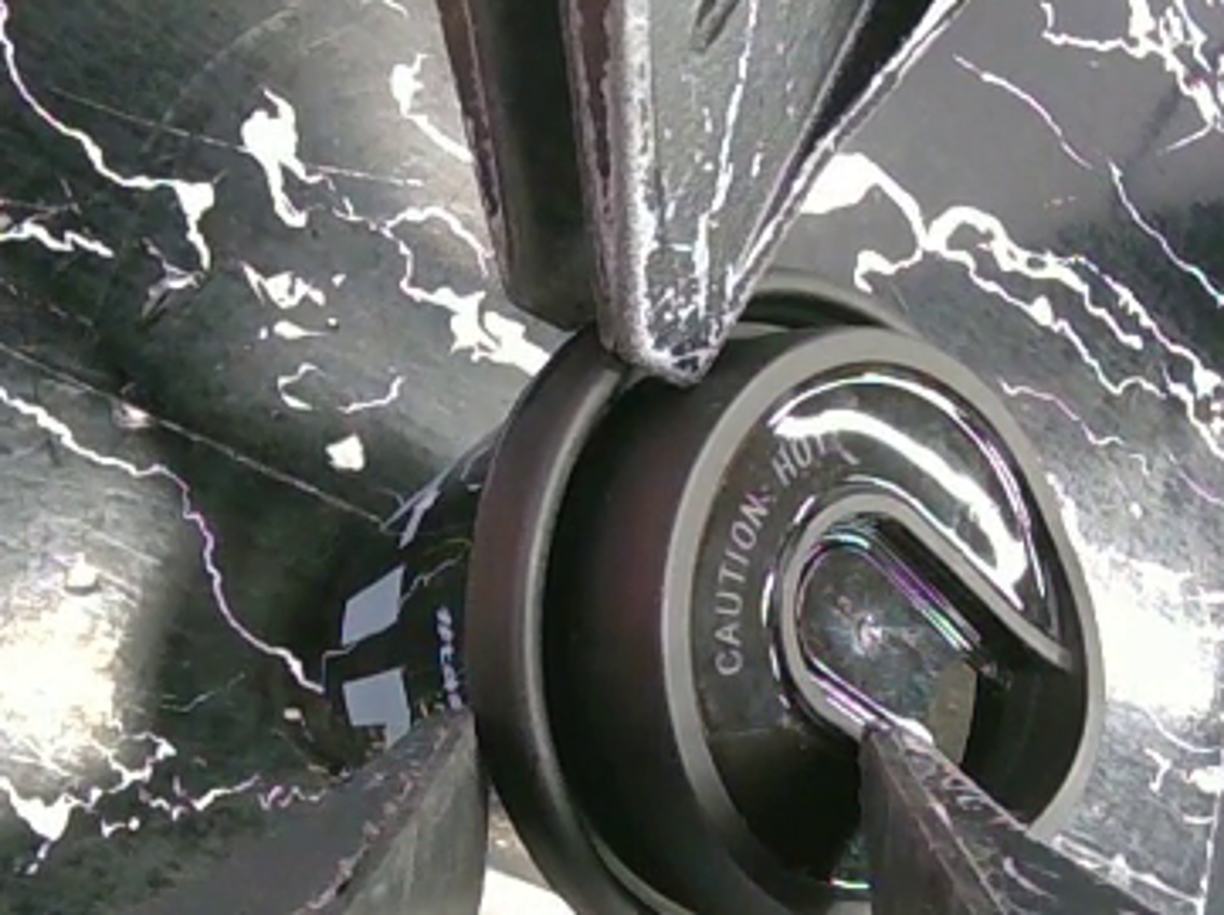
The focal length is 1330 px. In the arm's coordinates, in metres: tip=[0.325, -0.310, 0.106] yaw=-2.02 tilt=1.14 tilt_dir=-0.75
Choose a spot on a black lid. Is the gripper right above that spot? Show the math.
Black lid: pixel (781, 672)
Where the gripper would land: (679, 756)
Error right in the image ≈ 0.006 m
Error up in the image ≈ 0.008 m
Image right, in the arm's axes = (cos(yaw), sin(yaw)) = (cos(-2.02), sin(-2.02)) = (-0.434, -0.901)
Image up, in the arm's axes = (-sin(yaw), cos(yaw)) = (0.901, -0.434)
Move = error right × image right + error up × image up = 0.006 × (-0.434, -0.901) + 0.008 × (0.901, -0.434) = (0.005, -0.009) m
Target = tip + move = (0.325, -0.310) + (0.005, -0.009) = (0.330, -0.319) m
Distance to move = √(0.005² + (-0.009)²) = 0.010 m
Lined up (within 0.02 m)? 0.010 < 0.02, so yes
